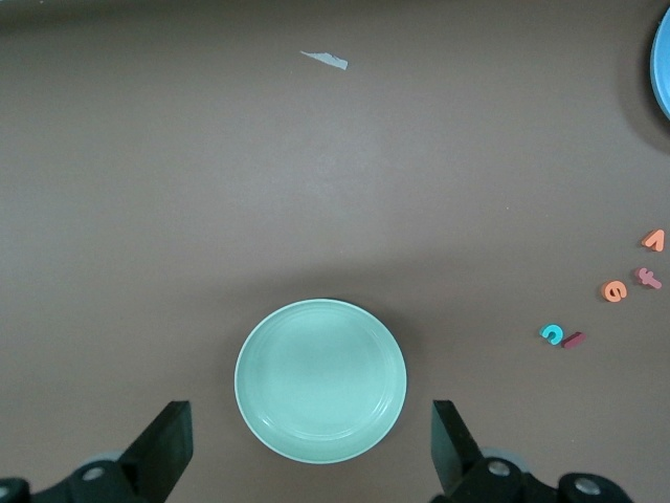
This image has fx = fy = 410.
The z-distance from the camera to the spot at pixel (238, 85) is 45.5 cm.
Measured point to point, the spot at pixel (261, 313) and the spot at pixel (647, 446) are 50.9 cm apart.
From the spot at pixel (511, 459) to the spot at pixel (316, 291) it is 32.3 cm.
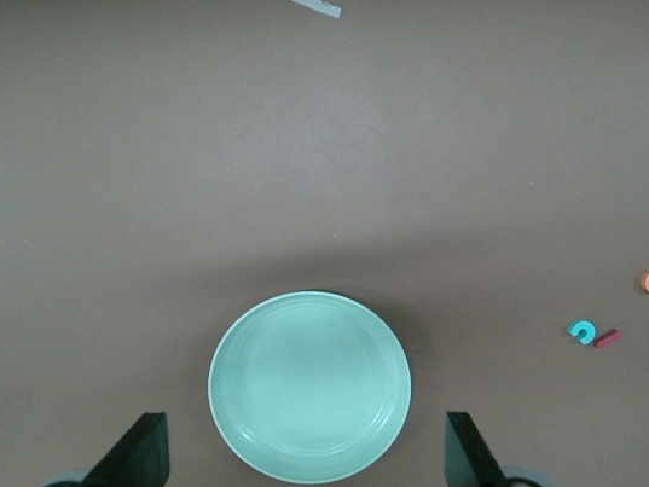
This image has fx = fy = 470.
The z-distance from the camera to the spot at pixel (291, 74) is 44.7 cm.
Measured point to point, the spot at pixel (360, 50) and the spot at pixel (291, 74) are 6.9 cm apart.
From the spot at pixel (105, 463) to the spot at pixel (428, 425) it is 42.3 cm.
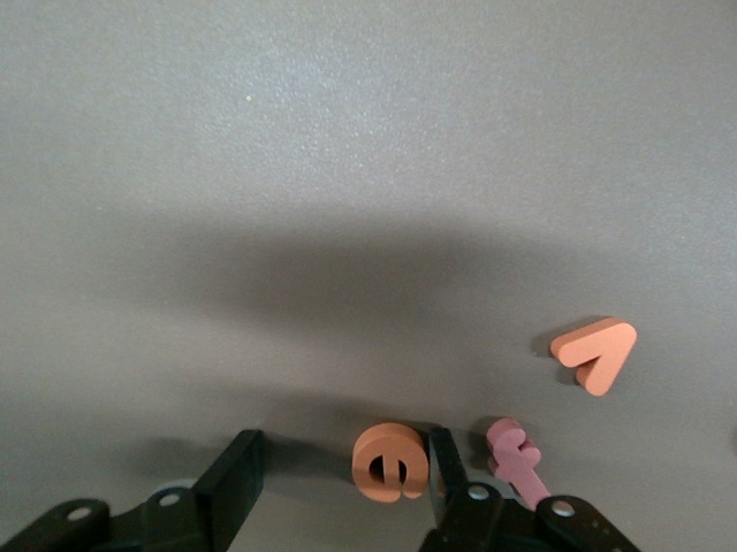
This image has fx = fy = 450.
The z-distance from the camera to the spot at pixel (441, 199) is 13.5 cm.
Measured point to point, the spot at pixel (340, 366) and the spot at pixel (511, 166) are 8.2 cm apart.
From the spot at pixel (441, 199) to the spot at pixel (431, 173) it is 0.8 cm.
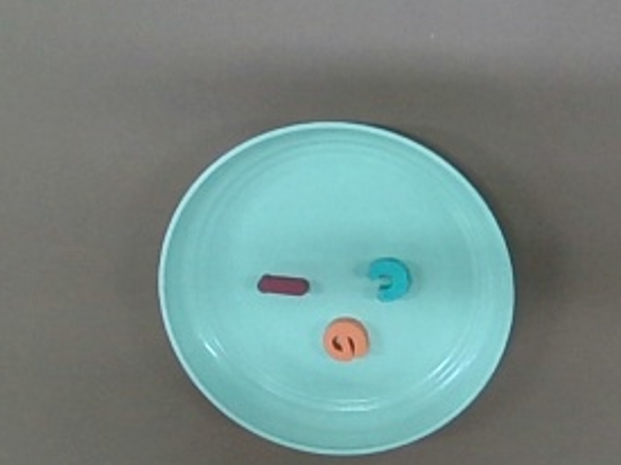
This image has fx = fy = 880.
The z-distance from the camera to the spot at pixel (432, 156) is 45.8 cm.
Measured point to point, the spot at pixel (588, 82) and the spot at pixel (25, 355) are 37.3 cm apart.
From the spot at pixel (563, 10) to the spot at pixel (427, 19) it is 7.2 cm.
